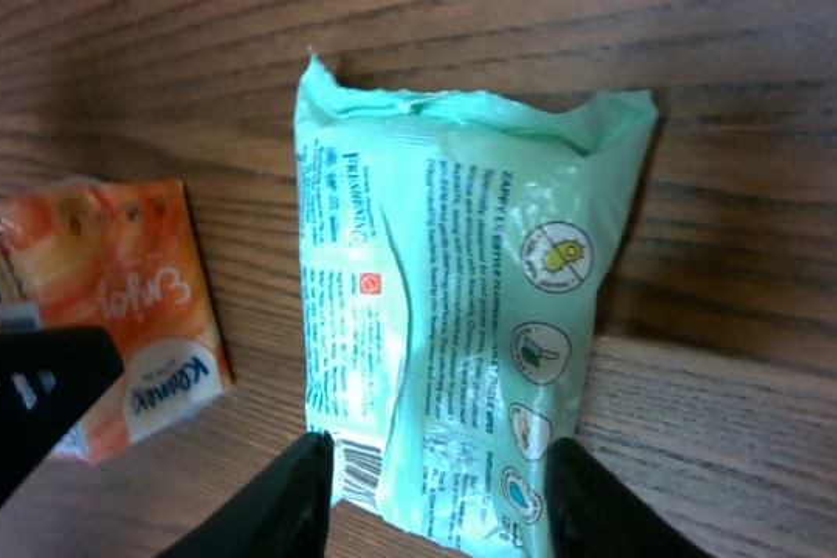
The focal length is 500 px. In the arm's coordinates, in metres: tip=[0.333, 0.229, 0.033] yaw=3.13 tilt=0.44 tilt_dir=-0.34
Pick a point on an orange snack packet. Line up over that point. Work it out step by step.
Orange snack packet: pixel (81, 250)
Spot straight below the gripper: (477, 411)
Error right in the image ≈ -0.110 m
Error up in the image ≈ 0.029 m
Image right, in the arm's axes = (cos(yaw), sin(yaw)) = (cos(3.13), sin(3.13)) = (-1.000, 0.012)
Image up, in the arm's axes = (-sin(yaw), cos(yaw)) = (-0.012, -1.000)
Move = error right × image right + error up × image up = -0.110 × (-1.000, 0.012) + 0.029 × (-0.012, -1.000) = (0.110, -0.030) m
Goal = tip + move = (0.333, 0.229) + (0.110, -0.030) = (0.443, 0.199) m
Length of the move = √(0.110² + (-0.030)²) = 0.114 m
Lined up before moving (within 0.02 m)? 0.114 ≥ 0.02, so no
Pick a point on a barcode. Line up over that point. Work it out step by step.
Barcode: pixel (360, 464)
Spot straight below the gripper: (477, 411)
Error right in the image ≈ -0.036 m
Error up in the image ≈ -0.028 m
Image right, in the arm's axes = (cos(yaw), sin(yaw)) = (cos(3.13), sin(3.13)) = (-1.000, 0.012)
Image up, in the arm's axes = (-sin(yaw), cos(yaw)) = (-0.012, -1.000)
Move = error right × image right + error up × image up = -0.036 × (-1.000, 0.012) + (-0.028) × (-0.012, -1.000) = (0.036, 0.028) m
Goal = tip + move = (0.333, 0.229) + (0.036, 0.028) = (0.369, 0.257) m
Length of the move = √(0.036² + 0.028²) = 0.046 m
Lined up before moving (within 0.02 m)? 0.046 ≥ 0.02, so no
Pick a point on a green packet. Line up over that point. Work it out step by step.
Green packet: pixel (467, 188)
Spot straight below the gripper: (477, 411)
Error right in the image ≈ -0.002 m
Error up in the image ≈ 0.050 m
Image right, in the arm's axes = (cos(yaw), sin(yaw)) = (cos(3.13), sin(3.13)) = (-1.000, 0.012)
Image up, in the arm's axes = (-sin(yaw), cos(yaw)) = (-0.012, -1.000)
Move = error right × image right + error up × image up = -0.002 × (-1.000, 0.012) + 0.050 × (-0.012, -1.000) = (0.001, -0.050) m
Goal = tip + move = (0.333, 0.229) + (0.001, -0.050) = (0.334, 0.179) m
Length of the move = √(0.001² + (-0.050)²) = 0.050 m
Lined up before moving (within 0.02 m)? 0.050 ≥ 0.02, so no
